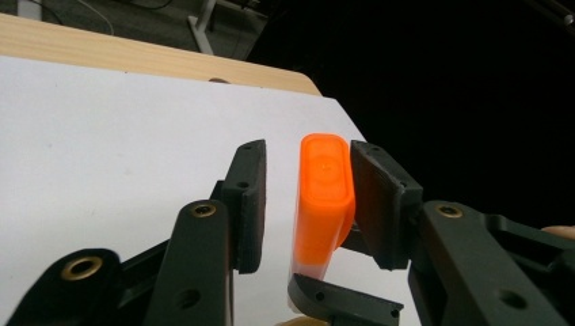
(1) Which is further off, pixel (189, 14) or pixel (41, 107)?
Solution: Pixel (189, 14)
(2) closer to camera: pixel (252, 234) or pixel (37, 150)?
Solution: Pixel (252, 234)
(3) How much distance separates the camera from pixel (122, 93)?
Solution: 0.325 m
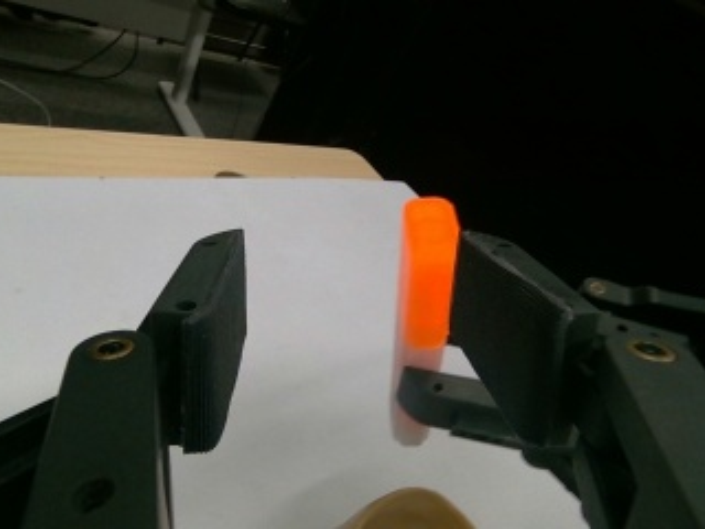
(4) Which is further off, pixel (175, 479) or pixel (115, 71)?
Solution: Pixel (115, 71)
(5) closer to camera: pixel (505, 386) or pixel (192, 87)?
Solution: Pixel (505, 386)
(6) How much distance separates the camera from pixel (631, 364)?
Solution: 0.066 m
